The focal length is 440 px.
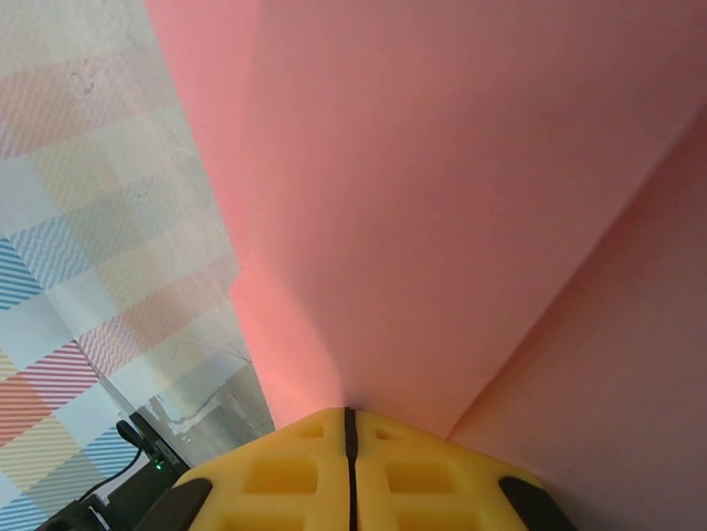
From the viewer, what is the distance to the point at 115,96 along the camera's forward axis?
0.314 feet

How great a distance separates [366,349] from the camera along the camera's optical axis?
0.253 feet

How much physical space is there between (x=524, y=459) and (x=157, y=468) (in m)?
0.476

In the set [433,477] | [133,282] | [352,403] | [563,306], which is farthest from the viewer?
[133,282]

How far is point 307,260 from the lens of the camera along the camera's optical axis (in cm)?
7.5

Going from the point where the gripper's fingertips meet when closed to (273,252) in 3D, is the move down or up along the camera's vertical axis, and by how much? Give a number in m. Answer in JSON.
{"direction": "up", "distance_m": 0.038}

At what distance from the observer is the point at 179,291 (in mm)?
139

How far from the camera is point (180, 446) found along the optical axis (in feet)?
1.252

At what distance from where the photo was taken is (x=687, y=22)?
28mm

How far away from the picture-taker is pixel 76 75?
105mm

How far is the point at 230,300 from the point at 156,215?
0.104 feet

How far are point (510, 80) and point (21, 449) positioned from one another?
2.666 ft

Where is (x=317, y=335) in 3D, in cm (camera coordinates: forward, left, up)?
(8.6, 0.6, -1.4)

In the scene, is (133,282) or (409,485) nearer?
(409,485)

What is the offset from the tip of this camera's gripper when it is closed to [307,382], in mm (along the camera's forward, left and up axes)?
(9, 11, 8)

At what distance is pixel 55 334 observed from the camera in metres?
0.627

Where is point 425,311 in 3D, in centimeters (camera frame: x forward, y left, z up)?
(6.1, -1.1, -0.6)

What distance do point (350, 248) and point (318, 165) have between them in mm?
13

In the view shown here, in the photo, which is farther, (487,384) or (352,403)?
(352,403)

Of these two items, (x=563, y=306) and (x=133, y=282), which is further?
(x=133, y=282)

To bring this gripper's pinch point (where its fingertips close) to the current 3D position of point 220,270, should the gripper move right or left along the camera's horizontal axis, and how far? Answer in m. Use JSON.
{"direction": "left", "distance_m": 0.033}

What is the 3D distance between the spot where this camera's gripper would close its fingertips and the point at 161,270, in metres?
0.085

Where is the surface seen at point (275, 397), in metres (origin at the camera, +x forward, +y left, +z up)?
(0.125, 0.021, -0.038)

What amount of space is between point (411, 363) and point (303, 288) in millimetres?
24

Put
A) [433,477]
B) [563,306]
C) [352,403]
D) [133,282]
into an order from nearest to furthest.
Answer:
[563,306], [433,477], [352,403], [133,282]

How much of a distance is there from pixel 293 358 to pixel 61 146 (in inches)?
4.53

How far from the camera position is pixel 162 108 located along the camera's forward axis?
0.084 metres
